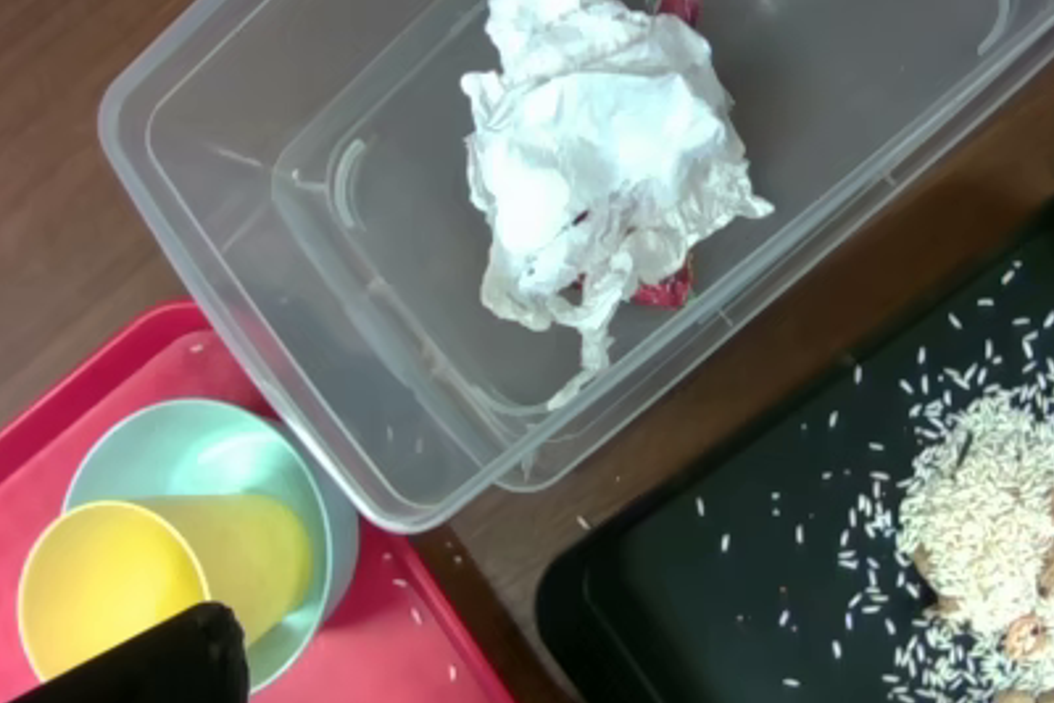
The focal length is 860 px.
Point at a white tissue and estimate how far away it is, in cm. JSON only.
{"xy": [604, 143], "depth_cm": 31.2}
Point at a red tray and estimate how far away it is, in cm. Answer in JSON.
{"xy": [388, 683], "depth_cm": 36.6}
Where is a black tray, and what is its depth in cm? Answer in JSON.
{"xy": [670, 643], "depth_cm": 35.0}
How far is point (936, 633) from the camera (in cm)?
33.2
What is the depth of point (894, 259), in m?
0.343
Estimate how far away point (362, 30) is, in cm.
34.6
